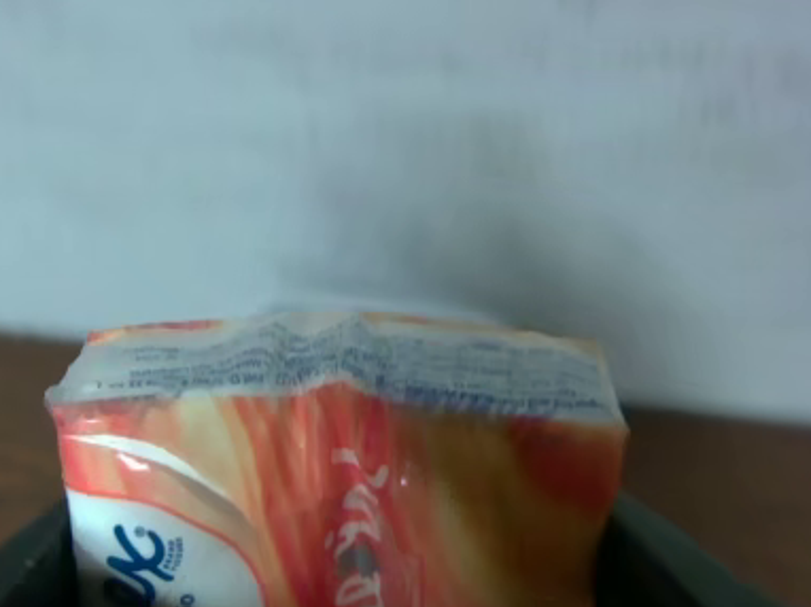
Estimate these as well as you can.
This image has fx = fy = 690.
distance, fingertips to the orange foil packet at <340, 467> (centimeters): 2.9
